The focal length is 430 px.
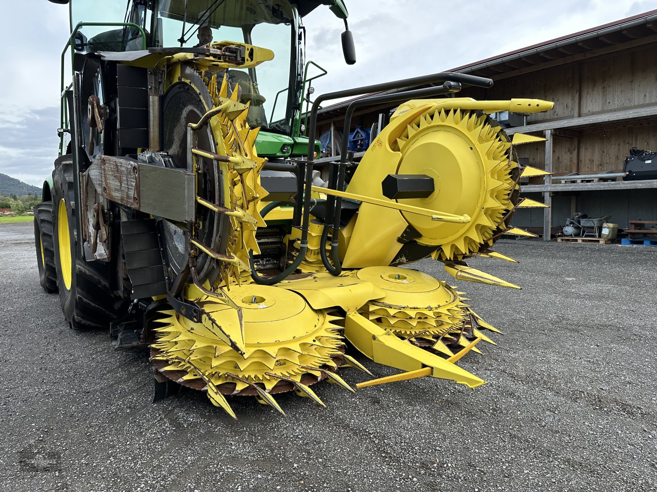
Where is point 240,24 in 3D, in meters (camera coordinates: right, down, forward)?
(-0.66, -1.65, 3.18)

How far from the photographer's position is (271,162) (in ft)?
9.41

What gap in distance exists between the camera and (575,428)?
194 cm

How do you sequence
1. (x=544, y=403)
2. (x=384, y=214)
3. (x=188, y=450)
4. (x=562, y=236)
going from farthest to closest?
(x=562, y=236) → (x=384, y=214) → (x=544, y=403) → (x=188, y=450)

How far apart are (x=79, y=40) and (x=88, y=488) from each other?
105 inches

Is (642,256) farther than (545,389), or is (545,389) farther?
(642,256)

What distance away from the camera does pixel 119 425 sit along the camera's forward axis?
75.7 inches

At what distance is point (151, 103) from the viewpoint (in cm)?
202

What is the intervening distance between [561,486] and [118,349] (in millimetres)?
2513

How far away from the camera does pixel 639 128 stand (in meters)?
9.43

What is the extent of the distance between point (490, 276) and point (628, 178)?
7651 millimetres

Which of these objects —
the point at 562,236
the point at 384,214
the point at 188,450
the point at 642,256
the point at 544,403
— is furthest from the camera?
the point at 562,236

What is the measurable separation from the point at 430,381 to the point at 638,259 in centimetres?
613

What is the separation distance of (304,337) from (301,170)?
1040 mm

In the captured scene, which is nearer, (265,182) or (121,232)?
(121,232)

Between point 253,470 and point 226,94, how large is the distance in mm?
1439

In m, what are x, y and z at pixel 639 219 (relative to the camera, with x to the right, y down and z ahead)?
(6.74, -0.58, 9.28)

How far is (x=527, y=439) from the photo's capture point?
1.85 meters

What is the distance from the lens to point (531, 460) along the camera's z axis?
1704mm

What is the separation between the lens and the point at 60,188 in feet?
10.4

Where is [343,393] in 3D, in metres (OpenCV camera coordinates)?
(0.08, 0.77, 2.23)

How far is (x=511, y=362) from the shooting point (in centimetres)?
271

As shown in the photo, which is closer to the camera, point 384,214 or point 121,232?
point 121,232
